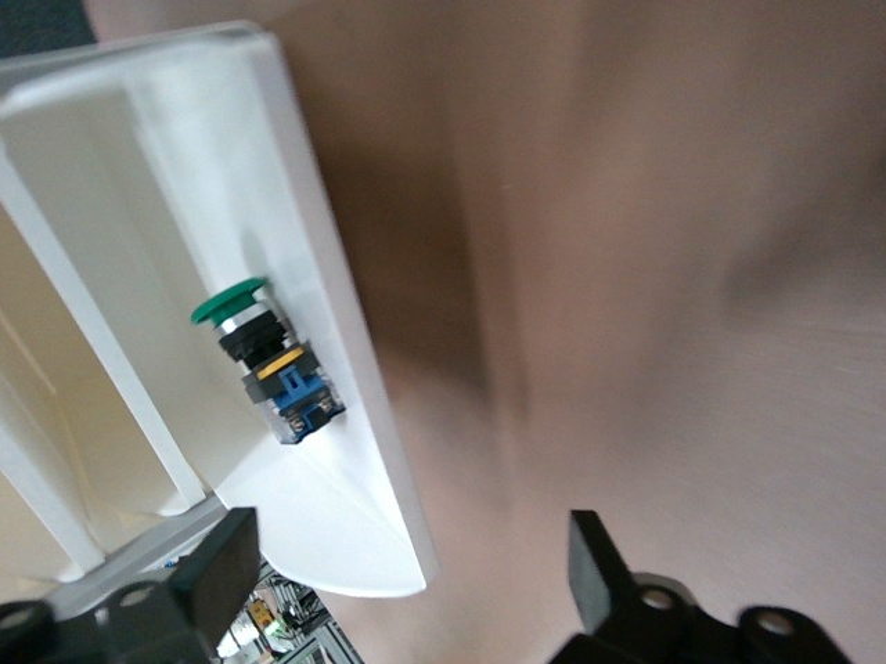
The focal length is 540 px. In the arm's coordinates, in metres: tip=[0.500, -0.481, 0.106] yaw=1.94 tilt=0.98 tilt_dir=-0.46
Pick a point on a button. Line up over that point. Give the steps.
Button: at (272, 365)
Going straight down, the gripper lands at: (620, 369)
Gap right in the picture ≈ -0.125 m
Gap up in the picture ≈ -0.018 m
Picture right, in the arm's axes = (cos(yaw), sin(yaw)) = (cos(1.94), sin(1.94)) = (-0.361, 0.933)
Picture up, in the arm's axes = (-sin(yaw), cos(yaw)) = (-0.933, -0.361)
Move = gap right × picture right + gap up × picture up = -0.125 × (-0.361, 0.933) + (-0.018) × (-0.933, -0.361) = (0.062, -0.110) m
Target = tip + move = (0.500, -0.481) + (0.062, -0.110) = (0.562, -0.591) m
Length of the move = √(0.062² + (-0.110)²) = 0.126 m
Lined up before moving (within 0.02 m)? 0.126 ≥ 0.02, so no
